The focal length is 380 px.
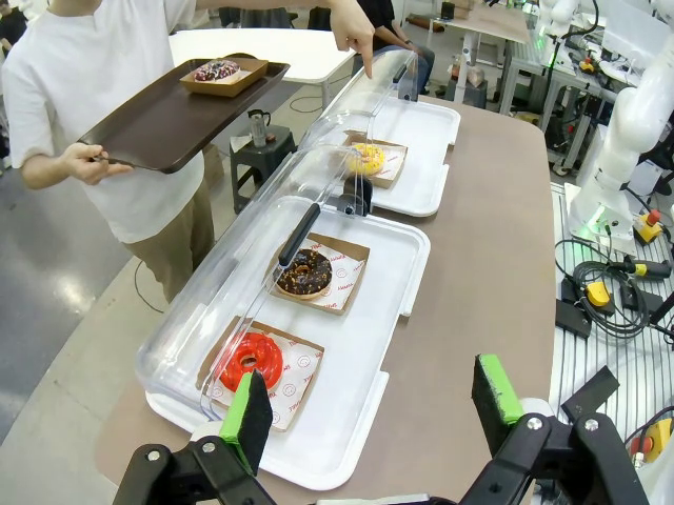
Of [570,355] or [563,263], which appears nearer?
[570,355]

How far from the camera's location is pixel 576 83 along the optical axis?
1.78 m

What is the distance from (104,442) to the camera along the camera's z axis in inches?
17.00

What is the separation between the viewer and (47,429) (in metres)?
1.16

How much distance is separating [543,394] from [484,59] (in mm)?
3913

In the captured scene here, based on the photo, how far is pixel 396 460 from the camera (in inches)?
17.25

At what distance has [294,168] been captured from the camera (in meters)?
0.54

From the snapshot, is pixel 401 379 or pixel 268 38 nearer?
pixel 401 379

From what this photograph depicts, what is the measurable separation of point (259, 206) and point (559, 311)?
66.0 centimetres

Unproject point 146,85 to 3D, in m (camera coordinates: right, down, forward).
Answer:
(-0.375, -0.340, 0.636)

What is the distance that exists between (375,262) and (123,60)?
0.60 meters

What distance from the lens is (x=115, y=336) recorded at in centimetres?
148.8

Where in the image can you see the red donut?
(251, 361)

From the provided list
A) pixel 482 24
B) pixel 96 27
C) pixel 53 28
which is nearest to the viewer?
pixel 53 28

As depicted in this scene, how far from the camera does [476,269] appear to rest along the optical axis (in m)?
0.64

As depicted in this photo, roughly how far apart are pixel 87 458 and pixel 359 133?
1.50 m

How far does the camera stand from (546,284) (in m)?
0.62

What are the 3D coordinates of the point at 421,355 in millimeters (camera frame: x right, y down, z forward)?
(124, 142, 537)
